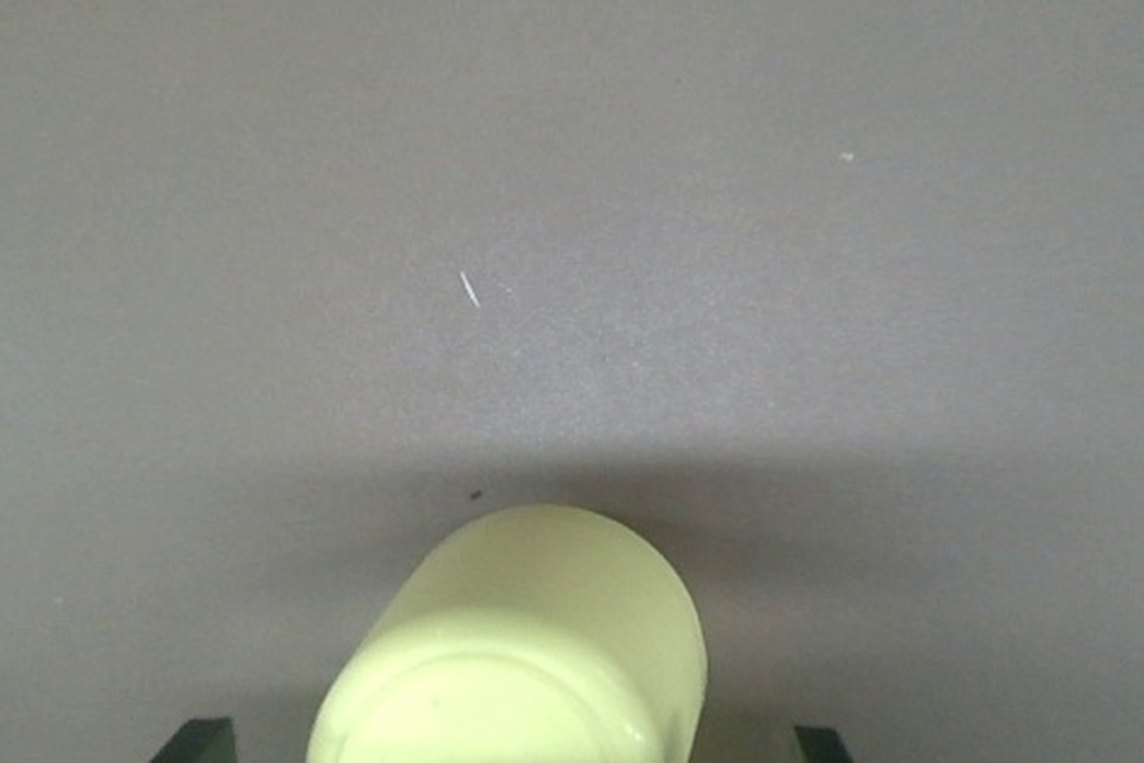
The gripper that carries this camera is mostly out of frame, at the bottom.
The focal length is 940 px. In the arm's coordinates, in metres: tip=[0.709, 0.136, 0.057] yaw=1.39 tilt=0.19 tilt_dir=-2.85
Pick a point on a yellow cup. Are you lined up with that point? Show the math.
Yellow cup: at (505, 759)
Going straight down, the gripper lands at: (521, 749)
Offset right in the image ≈ 0.002 m
Offset up in the image ≈ 0.006 m
Image right, in the arm's axes = (cos(yaw), sin(yaw)) = (cos(1.39), sin(1.39)) = (0.180, 0.984)
Image up, in the arm's axes = (-sin(yaw), cos(yaw)) = (-0.984, 0.180)
Move = offset right × image right + offset up × image up = 0.002 × (0.180, 0.984) + 0.006 × (-0.984, 0.180) = (-0.006, 0.003) m
Goal = tip + move = (0.709, 0.136) + (-0.006, 0.003) = (0.703, 0.139) m
Distance to move = √((-0.006)² + 0.003²) = 0.007 m
Lined up (within 0.02 m)? 0.007 < 0.02, so yes
